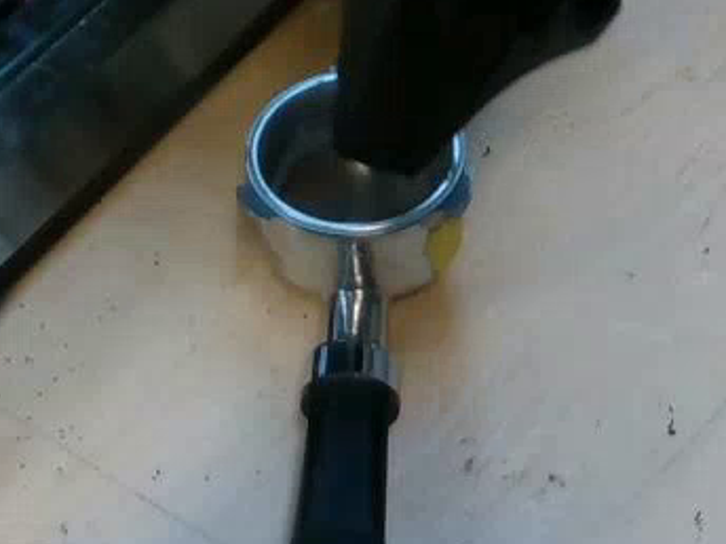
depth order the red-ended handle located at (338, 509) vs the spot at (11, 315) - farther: the spot at (11, 315)
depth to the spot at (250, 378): 13.8 inches
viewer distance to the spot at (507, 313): 14.3 inches
